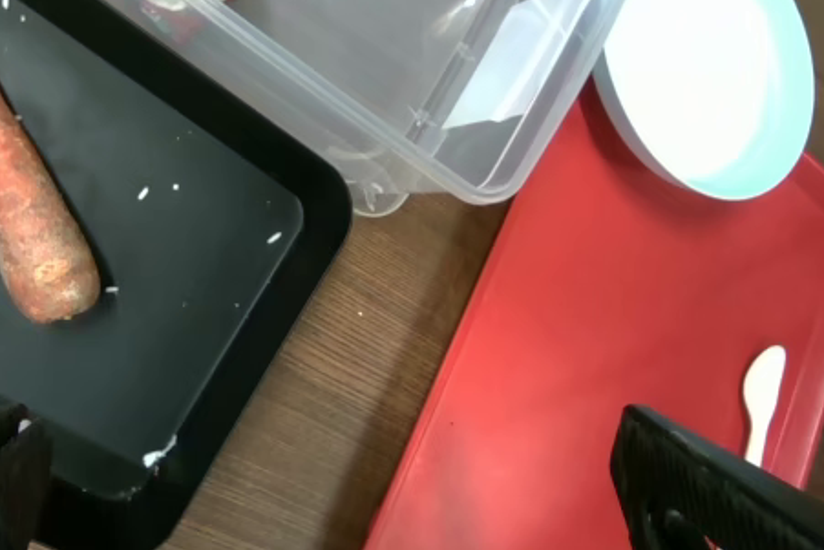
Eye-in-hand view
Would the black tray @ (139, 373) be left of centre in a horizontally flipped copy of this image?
no
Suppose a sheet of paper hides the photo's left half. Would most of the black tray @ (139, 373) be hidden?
yes
